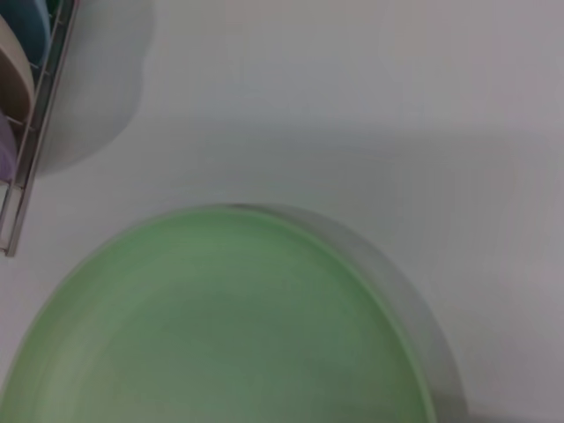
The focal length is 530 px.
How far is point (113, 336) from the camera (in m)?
0.26
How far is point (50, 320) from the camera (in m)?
0.26
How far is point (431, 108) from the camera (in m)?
0.25
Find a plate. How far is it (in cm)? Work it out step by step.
Pixel: (214, 315)
Opposite edges: (40, 315), (391, 315)
Size in the image = 391 - 40 = 351 px
True size ~ 16.6 cm
Distance from the camera = focal length * true size / size in the image = 530 * 16.6 / 351 = 25.1 cm
